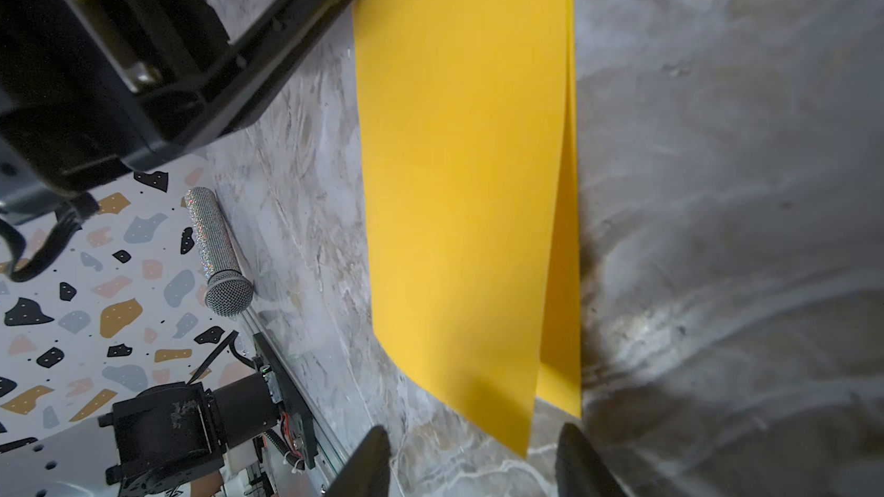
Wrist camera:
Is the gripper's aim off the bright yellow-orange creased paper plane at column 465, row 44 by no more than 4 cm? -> no
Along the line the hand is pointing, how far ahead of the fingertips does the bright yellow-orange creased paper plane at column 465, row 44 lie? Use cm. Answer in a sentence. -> Along where the gripper points, the separation between its tips and the bright yellow-orange creased paper plane at column 465, row 44 is 4.7 cm.
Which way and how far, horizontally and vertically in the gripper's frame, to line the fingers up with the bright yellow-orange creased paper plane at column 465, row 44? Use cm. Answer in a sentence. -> In the gripper's frame, pointing the fingers straight at the bright yellow-orange creased paper plane at column 465, row 44 calls for a shift of 0.1 cm to the left and 8.9 cm up.
